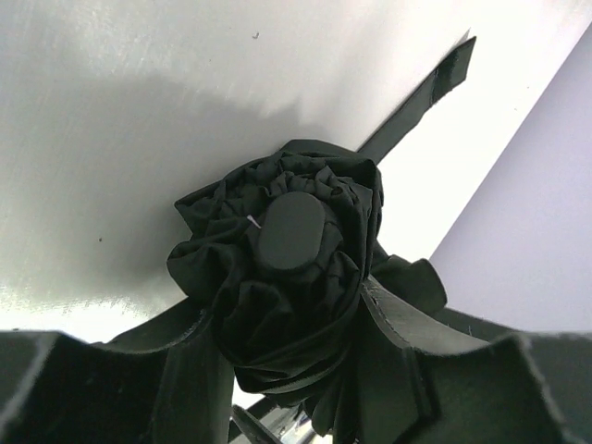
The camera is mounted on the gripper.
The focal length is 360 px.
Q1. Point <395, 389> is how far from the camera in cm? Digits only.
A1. 7.2

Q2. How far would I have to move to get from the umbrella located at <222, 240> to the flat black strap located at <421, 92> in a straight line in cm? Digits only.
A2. 16.0

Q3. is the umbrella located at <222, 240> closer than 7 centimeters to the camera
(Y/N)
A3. N

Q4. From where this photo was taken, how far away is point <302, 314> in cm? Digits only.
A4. 9.6

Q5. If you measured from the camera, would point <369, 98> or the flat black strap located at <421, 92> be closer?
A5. point <369, 98>

